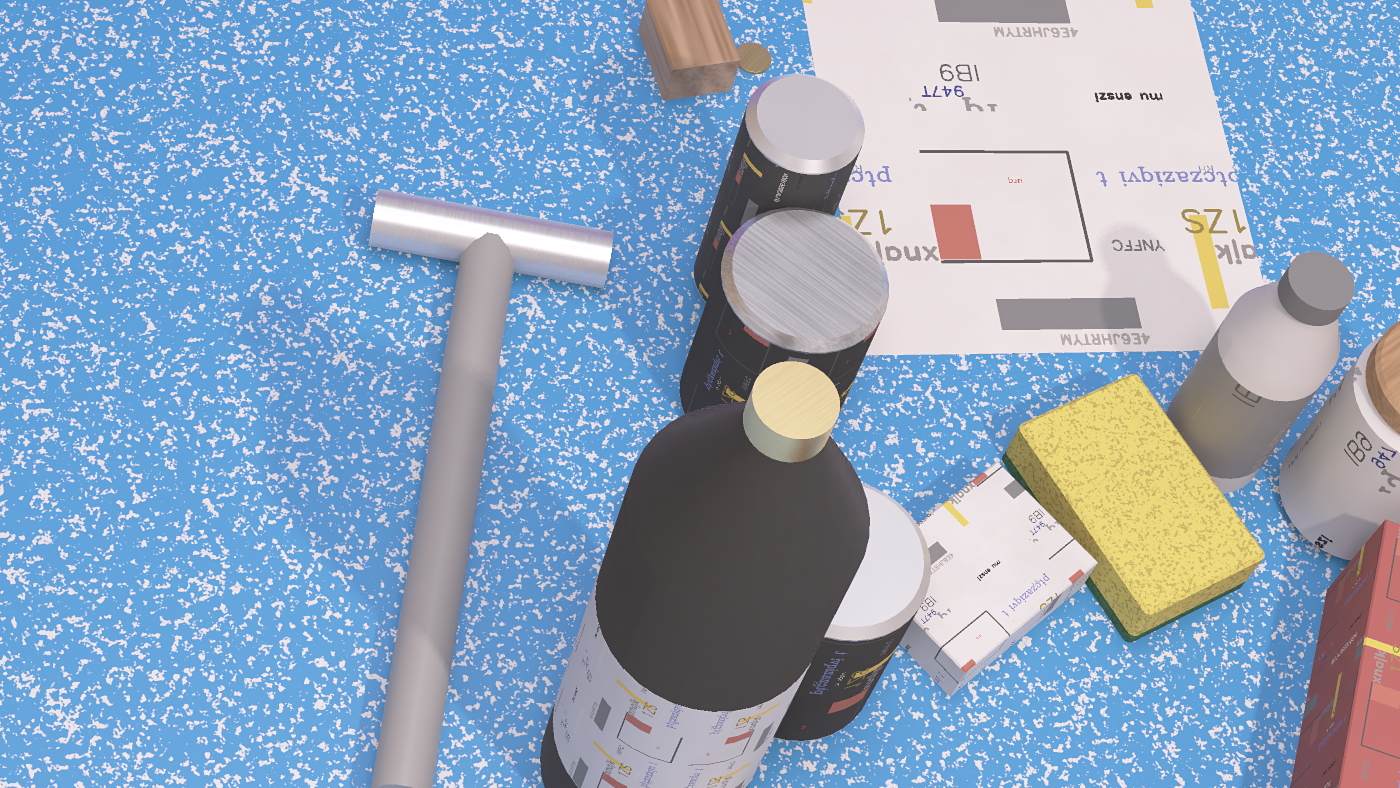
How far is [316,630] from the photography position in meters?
1.209

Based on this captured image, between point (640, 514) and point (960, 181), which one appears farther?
point (960, 181)

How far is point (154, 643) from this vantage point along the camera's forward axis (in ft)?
3.911

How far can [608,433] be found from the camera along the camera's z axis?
1284mm

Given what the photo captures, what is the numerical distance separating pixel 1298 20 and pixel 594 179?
1.313 feet

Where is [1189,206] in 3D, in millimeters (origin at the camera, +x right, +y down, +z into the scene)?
(244, -94, 1411)

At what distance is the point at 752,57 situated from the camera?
1.406m

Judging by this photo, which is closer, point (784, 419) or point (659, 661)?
point (784, 419)

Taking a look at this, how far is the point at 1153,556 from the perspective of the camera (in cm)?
126.6

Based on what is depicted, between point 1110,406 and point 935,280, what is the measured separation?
112 millimetres

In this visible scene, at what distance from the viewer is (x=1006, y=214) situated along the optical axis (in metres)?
1.388

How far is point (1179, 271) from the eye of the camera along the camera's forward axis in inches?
54.71

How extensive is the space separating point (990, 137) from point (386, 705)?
0.442 meters

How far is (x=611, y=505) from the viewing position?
1266 mm

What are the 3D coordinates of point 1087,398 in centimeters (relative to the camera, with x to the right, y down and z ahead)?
(17.8, 0.2, 130.3)

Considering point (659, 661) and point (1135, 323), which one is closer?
point (659, 661)

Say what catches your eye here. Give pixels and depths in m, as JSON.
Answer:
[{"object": "coin", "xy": [753, 58], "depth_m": 1.406}, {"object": "bottle", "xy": [1262, 368], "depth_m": 1.240}]

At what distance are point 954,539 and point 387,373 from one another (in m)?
0.266
